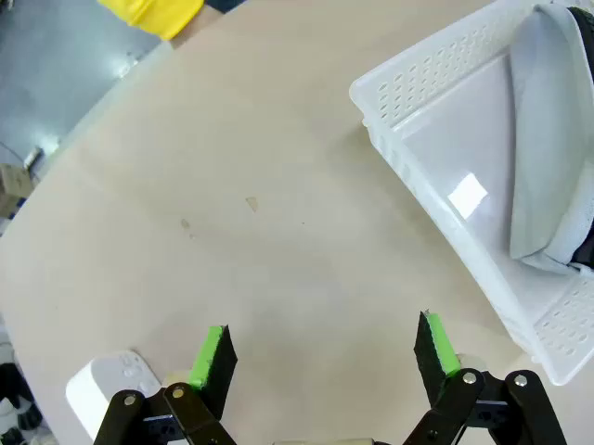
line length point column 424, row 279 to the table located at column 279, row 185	0.13m.
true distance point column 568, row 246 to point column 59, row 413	0.51m.
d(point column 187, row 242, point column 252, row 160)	0.09m.
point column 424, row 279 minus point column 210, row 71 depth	-0.06m.
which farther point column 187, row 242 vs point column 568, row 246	Point column 187, row 242.
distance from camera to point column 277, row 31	0.28m.
